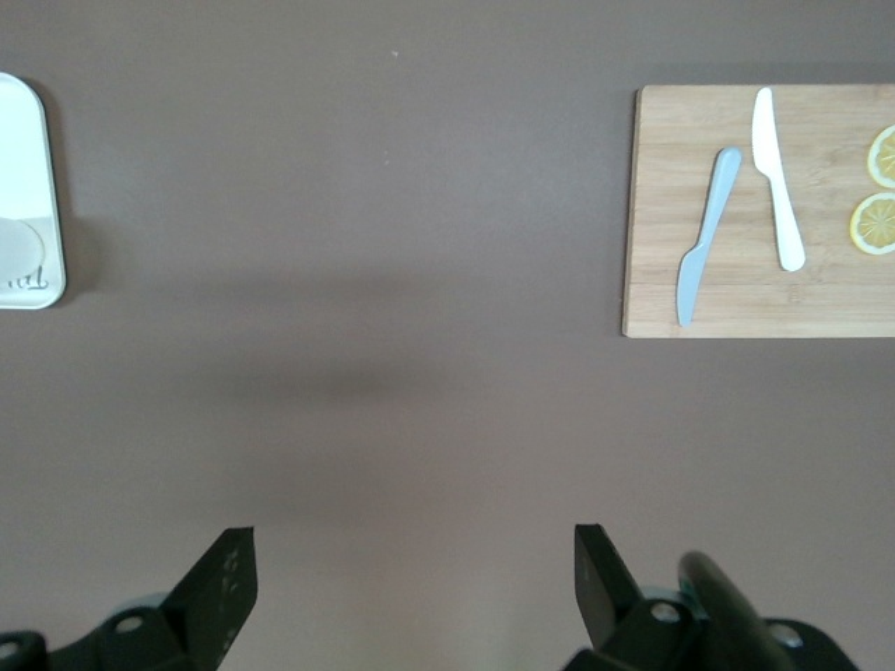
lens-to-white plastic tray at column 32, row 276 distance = 538mm.
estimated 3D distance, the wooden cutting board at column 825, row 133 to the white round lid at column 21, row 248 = 790mm.
